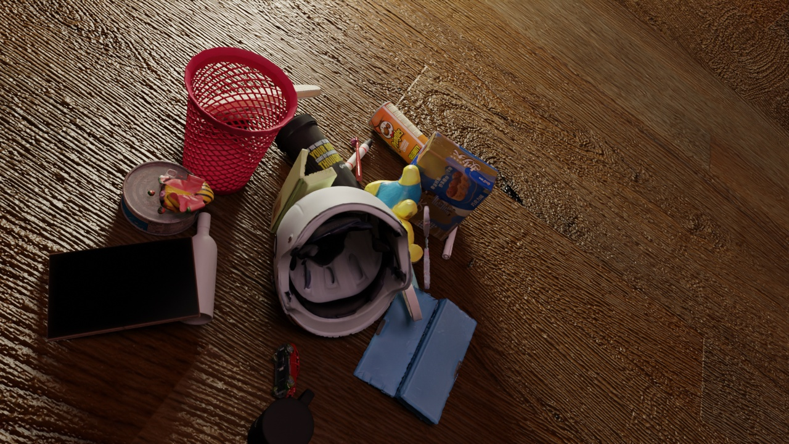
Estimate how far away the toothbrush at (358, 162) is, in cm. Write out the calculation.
Edges: (354, 137), (360, 182)
Actual size across the line of sight ≈ 9.6 cm
Apparent size = √((360 − 354)² + (182 − 137)²) = 45 px
Focal length ≈ 570 px
Distance = focal length × actual size / apparent size = 570 × 9.6 / 45 = 121.6 cm
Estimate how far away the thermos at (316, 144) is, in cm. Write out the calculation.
Edges: (303, 113), (356, 187)
Actual size across the line of sight ≈ 18.7 cm
Apparent size = √((356 − 303)² + (187 − 113)²) = 91 px
Distance = focal length × actual size / apparent size = 570 × 18.7 / 91 = 117.1 cm
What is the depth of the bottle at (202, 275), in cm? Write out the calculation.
Edges: (208, 213), (195, 325)
Actual size across the line of sight ≈ 18.9 cm
Apparent size = √((208 − 195)² + (325 − 213)²) = 113 px
Distance = focal length × actual size / apparent size = 570 × 18.9 / 113 = 95.3 cm
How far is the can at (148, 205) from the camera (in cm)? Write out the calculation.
Edges: (123, 212), (197, 212)
Actual size across the line of sight ≈ 12.9 cm
Apparent size = 197 − 123 = 74 px
Distance = focal length × actual size / apparent size = 570 × 12.9 / 74 = 99.4 cm
